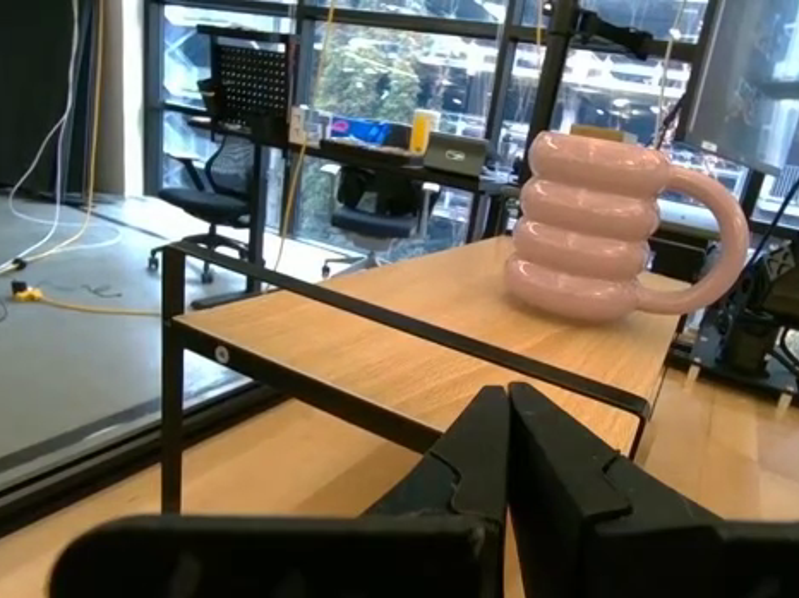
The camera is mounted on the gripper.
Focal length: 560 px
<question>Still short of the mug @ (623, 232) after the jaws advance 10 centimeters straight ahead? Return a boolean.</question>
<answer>True</answer>
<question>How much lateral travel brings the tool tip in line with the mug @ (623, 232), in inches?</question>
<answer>right by 3.2</answer>
